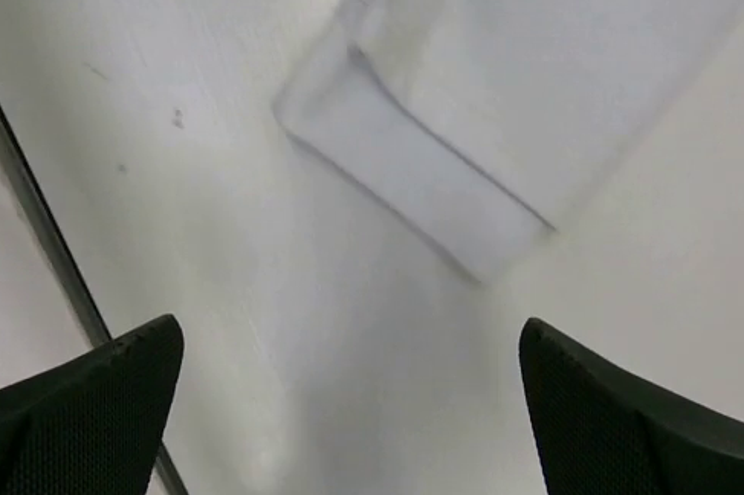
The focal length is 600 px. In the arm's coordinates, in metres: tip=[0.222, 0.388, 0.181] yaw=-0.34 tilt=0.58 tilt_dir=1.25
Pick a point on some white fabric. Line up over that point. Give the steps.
White fabric: pixel (517, 28)
Going straight down, the gripper lands at: (366, 195)
Error right in the image ≈ 0.071 m
Error up in the image ≈ 0.081 m
Image right, in the arm's axes = (cos(yaw), sin(yaw)) = (cos(-0.34), sin(-0.34)) = (0.943, -0.333)
Image up, in the arm's axes = (-sin(yaw), cos(yaw)) = (0.333, 0.943)
Move = error right × image right + error up × image up = 0.071 × (0.943, -0.333) + 0.081 × (0.333, 0.943) = (0.094, 0.053) m
New position = tip + move = (0.222, 0.388) + (0.094, 0.053) = (0.316, 0.441) m
Distance to move = √(0.094² + 0.053²) = 0.108 m
Lined up before the move (within 0.02 m)? 0.108 ≥ 0.02, so no
